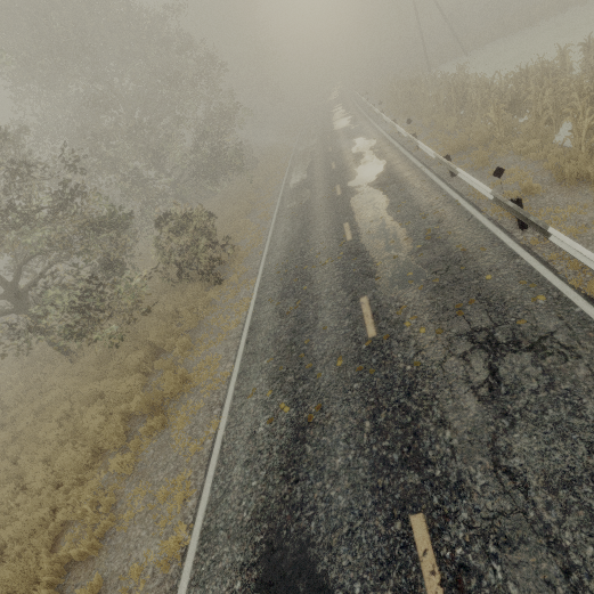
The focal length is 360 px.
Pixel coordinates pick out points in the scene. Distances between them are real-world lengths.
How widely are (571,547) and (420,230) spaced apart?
7989mm

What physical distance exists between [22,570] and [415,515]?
747cm

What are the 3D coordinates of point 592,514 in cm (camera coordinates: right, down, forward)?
(316, 231, 384)

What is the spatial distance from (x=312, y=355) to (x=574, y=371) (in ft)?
15.8

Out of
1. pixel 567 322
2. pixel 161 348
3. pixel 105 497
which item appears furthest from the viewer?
pixel 161 348

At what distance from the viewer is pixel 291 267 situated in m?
12.6

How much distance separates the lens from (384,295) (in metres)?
8.61

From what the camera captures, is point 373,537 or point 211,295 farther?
point 211,295

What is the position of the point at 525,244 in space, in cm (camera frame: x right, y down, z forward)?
(522, -121, 789)

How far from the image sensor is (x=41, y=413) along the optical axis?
44.1ft

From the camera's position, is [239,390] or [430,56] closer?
[239,390]

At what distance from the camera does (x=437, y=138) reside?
16862mm

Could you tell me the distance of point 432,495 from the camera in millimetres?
4777

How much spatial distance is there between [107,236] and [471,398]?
479 inches

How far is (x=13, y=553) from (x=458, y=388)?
31.4 ft

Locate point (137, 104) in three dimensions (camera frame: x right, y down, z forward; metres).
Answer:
(-9.92, -12.14, 22.87)

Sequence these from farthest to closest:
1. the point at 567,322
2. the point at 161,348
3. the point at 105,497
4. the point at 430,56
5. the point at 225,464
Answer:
the point at 430,56 → the point at 161,348 → the point at 105,497 → the point at 225,464 → the point at 567,322

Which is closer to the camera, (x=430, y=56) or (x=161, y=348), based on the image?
(x=161, y=348)

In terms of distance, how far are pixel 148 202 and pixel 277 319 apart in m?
14.9

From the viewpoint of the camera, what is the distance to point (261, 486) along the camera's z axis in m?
6.32

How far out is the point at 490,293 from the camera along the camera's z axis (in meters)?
7.03

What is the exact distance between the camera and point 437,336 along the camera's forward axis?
22.3 feet
